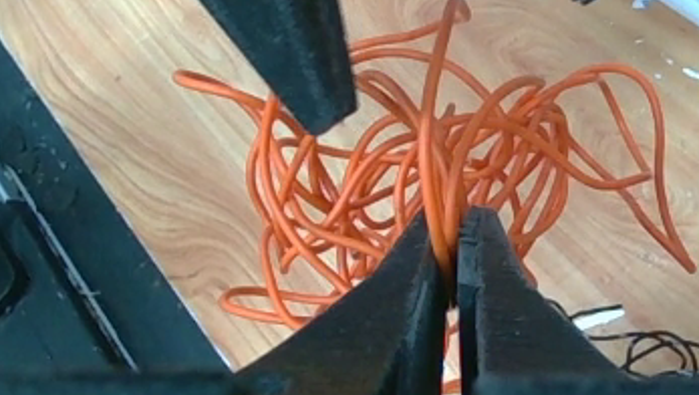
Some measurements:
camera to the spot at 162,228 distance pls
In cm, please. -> 40.5 centimetres
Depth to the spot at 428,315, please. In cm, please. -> 10.0 centimetres
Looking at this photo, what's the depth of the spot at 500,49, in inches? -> 14.2 inches
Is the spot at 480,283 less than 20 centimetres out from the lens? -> yes
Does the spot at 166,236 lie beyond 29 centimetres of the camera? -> yes
